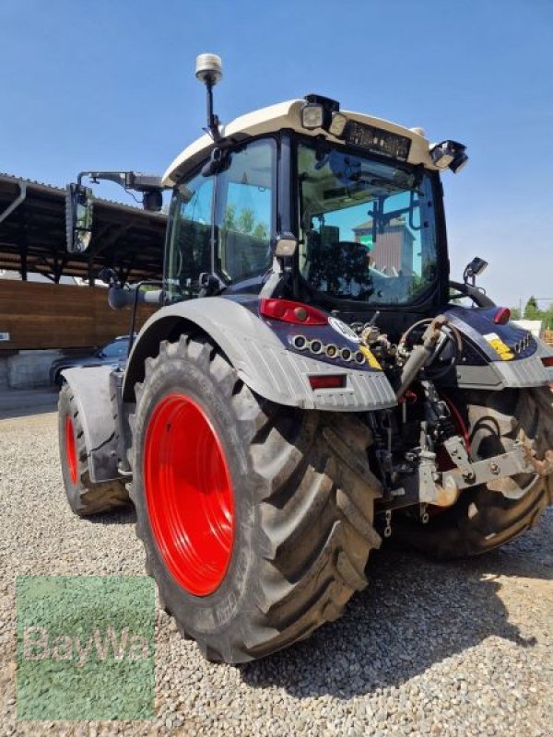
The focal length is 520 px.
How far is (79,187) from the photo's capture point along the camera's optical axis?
3.05 metres

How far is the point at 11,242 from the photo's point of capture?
14.0 m

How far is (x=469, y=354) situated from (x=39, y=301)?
12.3 meters

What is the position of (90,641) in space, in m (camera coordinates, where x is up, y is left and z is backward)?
(-1.19, 0.81, -2.27)

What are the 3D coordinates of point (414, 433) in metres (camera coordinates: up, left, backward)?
(-0.33, -0.69, -2.62)

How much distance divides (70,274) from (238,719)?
19.2 metres

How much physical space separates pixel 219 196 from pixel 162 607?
6.69 feet

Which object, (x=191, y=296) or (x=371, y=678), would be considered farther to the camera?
(x=191, y=296)

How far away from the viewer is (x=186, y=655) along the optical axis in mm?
2156

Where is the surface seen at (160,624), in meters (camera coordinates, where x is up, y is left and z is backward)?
(-1.16, 0.53, -2.37)

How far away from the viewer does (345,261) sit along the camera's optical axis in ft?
8.50

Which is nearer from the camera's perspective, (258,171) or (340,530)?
(340,530)

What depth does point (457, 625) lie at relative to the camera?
2.27m

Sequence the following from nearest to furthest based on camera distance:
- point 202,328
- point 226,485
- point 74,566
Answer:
point 202,328
point 226,485
point 74,566

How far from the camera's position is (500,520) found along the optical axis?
2605 millimetres

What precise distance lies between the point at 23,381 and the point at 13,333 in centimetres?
117

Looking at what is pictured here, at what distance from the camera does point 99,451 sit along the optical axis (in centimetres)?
347

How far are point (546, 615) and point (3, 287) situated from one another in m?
12.6

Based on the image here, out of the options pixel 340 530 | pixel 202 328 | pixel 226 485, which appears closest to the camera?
pixel 340 530

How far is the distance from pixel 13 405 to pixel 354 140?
381 inches

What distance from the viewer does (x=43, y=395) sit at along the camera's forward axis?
1147 cm

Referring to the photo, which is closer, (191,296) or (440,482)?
(440,482)

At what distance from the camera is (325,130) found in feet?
7.71
